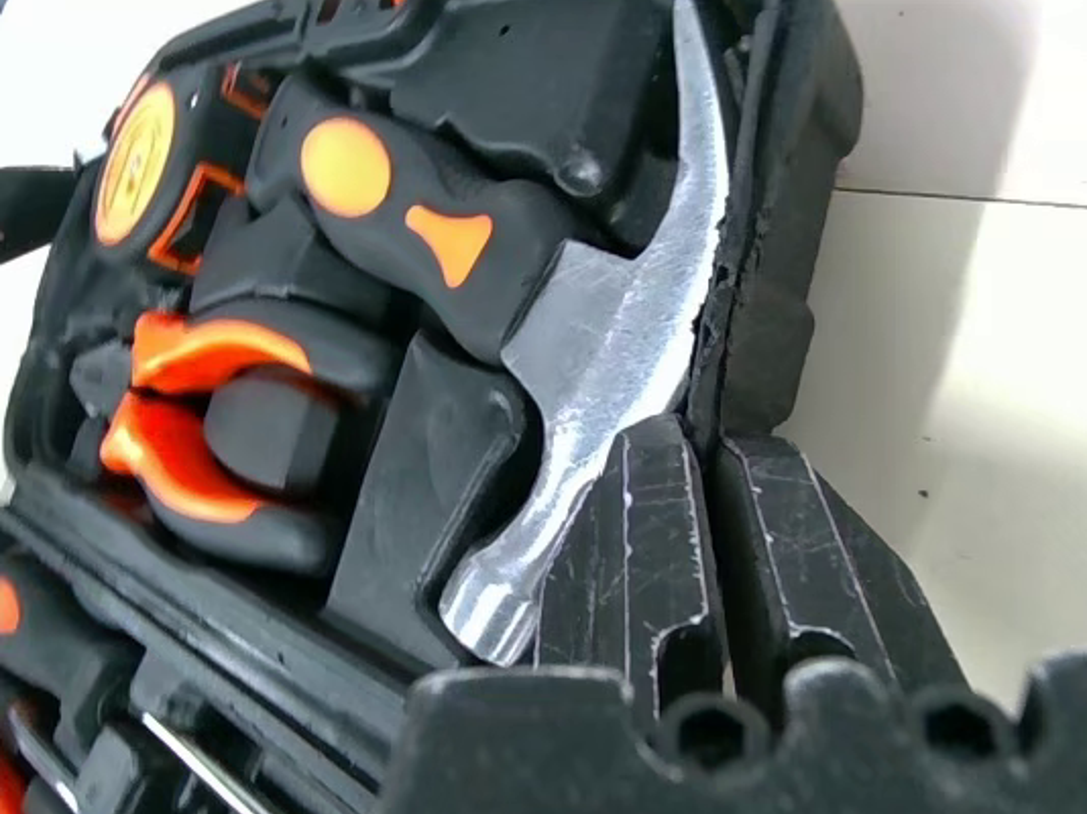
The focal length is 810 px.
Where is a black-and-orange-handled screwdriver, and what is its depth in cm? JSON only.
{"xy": [459, 239], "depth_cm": 14.0}
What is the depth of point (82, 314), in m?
0.22
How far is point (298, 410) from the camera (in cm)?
15.8
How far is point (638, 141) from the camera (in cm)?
13.5
